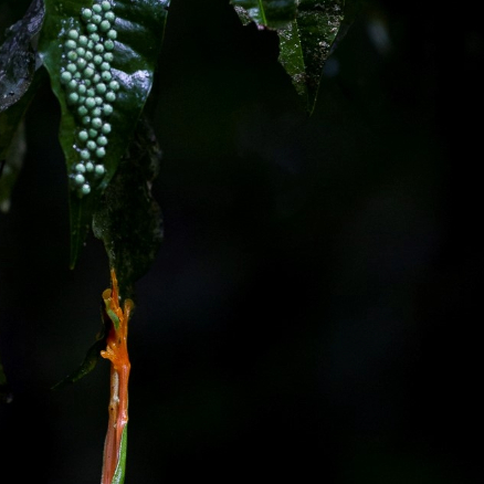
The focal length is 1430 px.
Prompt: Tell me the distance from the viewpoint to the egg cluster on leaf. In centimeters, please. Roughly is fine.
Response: 40 cm

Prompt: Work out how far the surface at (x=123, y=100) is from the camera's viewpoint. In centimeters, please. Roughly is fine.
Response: 41 cm

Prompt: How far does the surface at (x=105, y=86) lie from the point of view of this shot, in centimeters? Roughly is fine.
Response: 41 cm

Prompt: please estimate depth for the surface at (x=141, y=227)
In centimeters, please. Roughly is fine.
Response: 46 cm

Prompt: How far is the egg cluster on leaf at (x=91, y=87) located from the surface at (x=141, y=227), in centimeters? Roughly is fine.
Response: 7 cm

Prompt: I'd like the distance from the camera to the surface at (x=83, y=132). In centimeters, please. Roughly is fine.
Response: 40 cm

